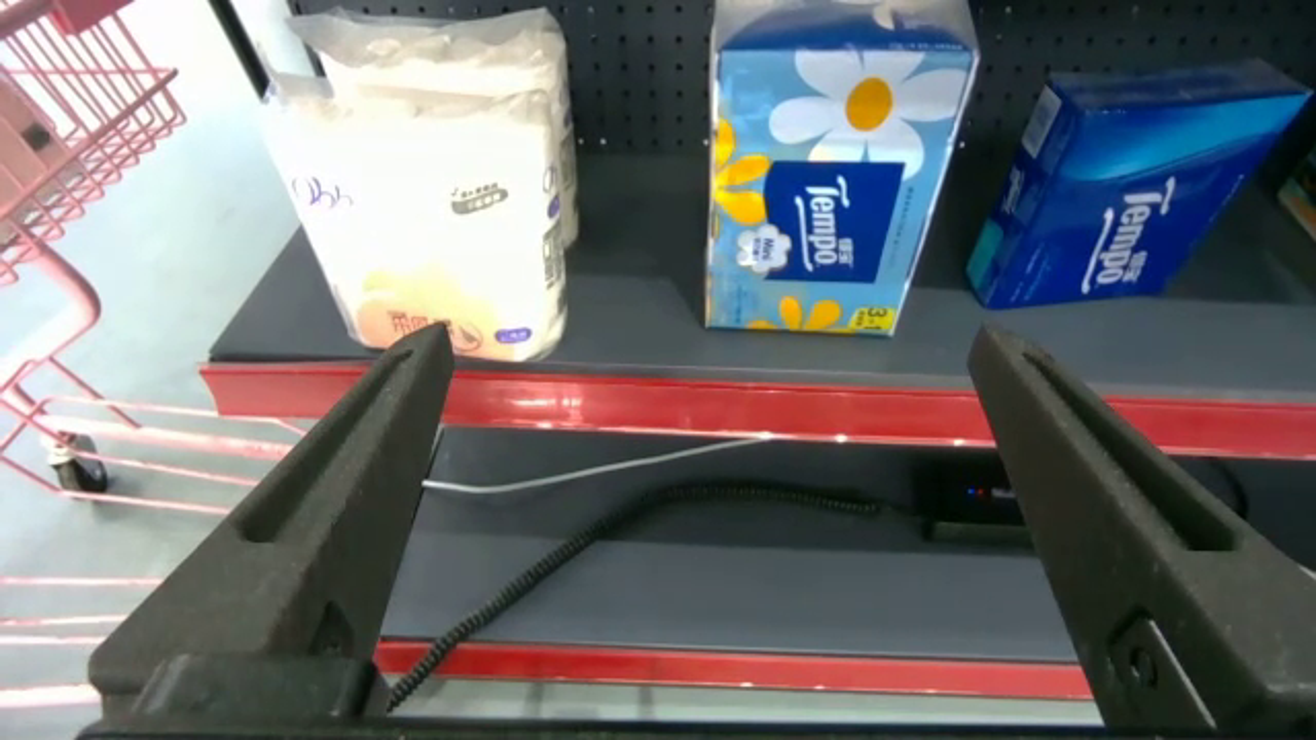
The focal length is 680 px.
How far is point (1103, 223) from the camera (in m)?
0.448
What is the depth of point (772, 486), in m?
0.857
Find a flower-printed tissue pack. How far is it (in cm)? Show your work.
Location: (844, 72)
Edges: (711, 163), (946, 168)
Size in the image = √((946 - 711)² + (168 - 163)²) = 235 px
True size ≈ 13.2 cm
Depth = focal length × true size / size in the image = 680 × 13.2 / 235 = 38.2 cm
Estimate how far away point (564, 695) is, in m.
0.757
